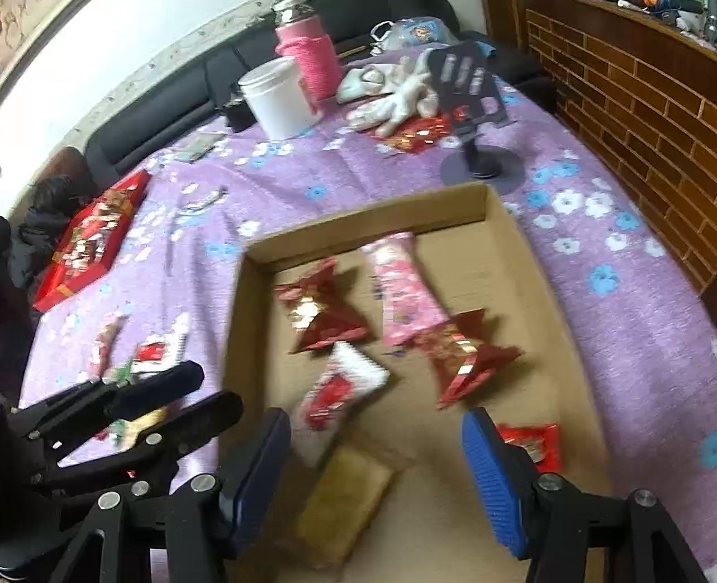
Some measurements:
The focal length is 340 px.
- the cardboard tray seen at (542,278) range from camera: 7in
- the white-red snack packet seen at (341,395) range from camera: 8in
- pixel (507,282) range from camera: 9in
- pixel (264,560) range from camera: 6in
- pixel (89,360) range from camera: 14in
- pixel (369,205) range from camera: 10in
